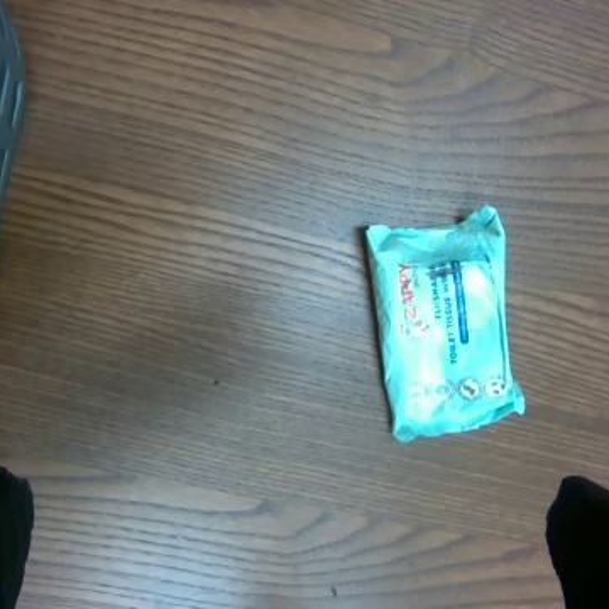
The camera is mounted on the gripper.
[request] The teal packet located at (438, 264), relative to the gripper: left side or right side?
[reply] Right
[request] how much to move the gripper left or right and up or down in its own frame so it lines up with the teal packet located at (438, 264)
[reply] Right 8.7 cm / down 4.3 cm
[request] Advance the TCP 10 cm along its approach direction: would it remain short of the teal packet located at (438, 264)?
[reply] Yes
